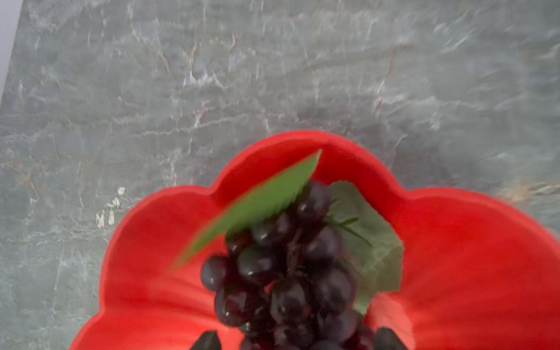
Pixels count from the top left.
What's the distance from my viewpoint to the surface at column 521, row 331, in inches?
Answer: 3.7 in
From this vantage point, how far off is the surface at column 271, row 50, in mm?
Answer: 191 mm
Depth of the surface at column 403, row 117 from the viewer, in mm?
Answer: 160 mm
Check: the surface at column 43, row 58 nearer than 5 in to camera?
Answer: No
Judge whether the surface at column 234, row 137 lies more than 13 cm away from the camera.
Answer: Yes
